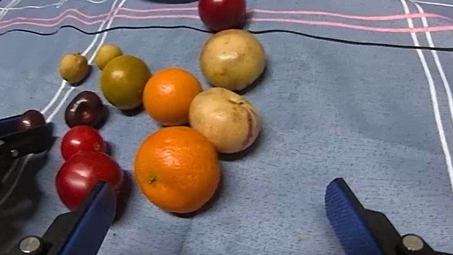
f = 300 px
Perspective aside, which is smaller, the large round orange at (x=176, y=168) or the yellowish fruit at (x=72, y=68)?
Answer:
the yellowish fruit
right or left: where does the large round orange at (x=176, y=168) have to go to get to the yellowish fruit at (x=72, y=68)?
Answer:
left
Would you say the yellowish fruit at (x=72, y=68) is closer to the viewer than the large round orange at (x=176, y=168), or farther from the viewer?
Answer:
farther
